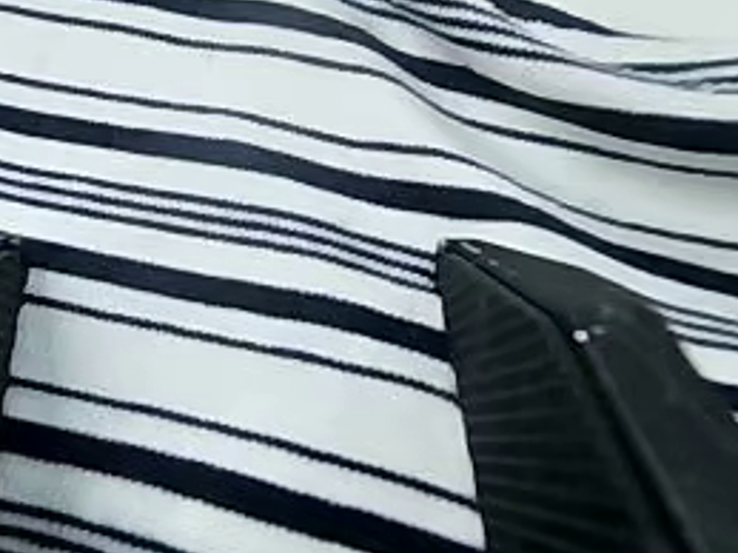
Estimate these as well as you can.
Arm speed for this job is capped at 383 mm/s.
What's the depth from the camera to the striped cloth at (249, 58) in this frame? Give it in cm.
Approx. 11.6 centimetres.

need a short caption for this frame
Gripper fingers over striped fabric.

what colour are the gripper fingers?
They're black.

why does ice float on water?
Ice is less dense than liquid water, so it floats.

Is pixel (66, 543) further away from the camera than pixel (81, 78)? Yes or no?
No.

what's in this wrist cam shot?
A close-up of white fabric with dark stripes, with the gripper's black fingers at the left edge and lower right.

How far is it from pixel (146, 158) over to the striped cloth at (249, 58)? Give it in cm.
Approx. 2.1 centimetres.

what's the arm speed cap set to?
The arm speed is capped at 383 mm/s.

